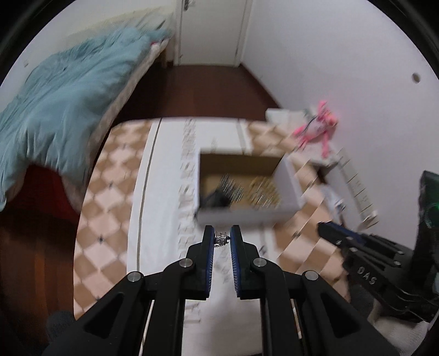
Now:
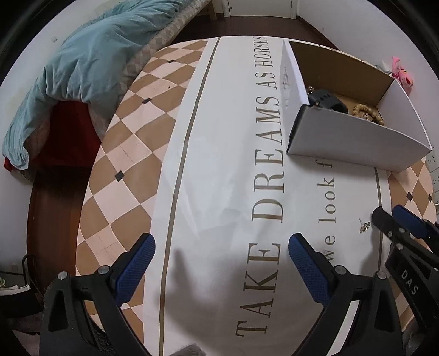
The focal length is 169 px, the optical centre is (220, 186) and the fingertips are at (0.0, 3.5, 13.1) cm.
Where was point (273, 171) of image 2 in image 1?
[188, 236]
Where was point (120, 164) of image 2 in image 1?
[100, 232]
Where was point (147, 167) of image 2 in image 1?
[118, 235]
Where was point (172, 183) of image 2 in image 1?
[135, 245]
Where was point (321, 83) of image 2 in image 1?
[226, 169]
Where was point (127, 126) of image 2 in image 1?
[99, 205]
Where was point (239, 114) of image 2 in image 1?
[169, 201]
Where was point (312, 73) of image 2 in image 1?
[218, 165]
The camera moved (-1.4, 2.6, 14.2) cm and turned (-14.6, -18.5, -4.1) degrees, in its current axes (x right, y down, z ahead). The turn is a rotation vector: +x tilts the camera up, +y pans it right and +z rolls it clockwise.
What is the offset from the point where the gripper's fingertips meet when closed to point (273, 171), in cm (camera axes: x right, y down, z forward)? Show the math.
Same point in image 1: (188, 236)
Lens distortion: too large to triangulate
Depth ≈ 15.5 cm
Right of the camera ≈ 5.0 cm
Down from the camera ≈ -1.5 cm
From the fingertips = (right, down, depth) - fingertips = (5.0, -1.5, 15.5) - (0.0, 3.5, 13.1) = (5.0, -5.0, 2.4) cm
Would closing now pinch that exact spot? no
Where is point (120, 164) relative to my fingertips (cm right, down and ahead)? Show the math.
Same point in image 1: (100, 232)
Lens distortion: too large to triangulate
Depth ≈ 18.4 cm
Right of the camera ≈ -12.6 cm
Down from the camera ≈ -2.7 cm
From the fingertips = (right, down, depth) - fingertips = (-12.6, -2.7, 18.4) - (0.0, 3.5, 13.1) = (-12.6, -6.2, 5.3) cm
Would closing now pinch that exact spot? no
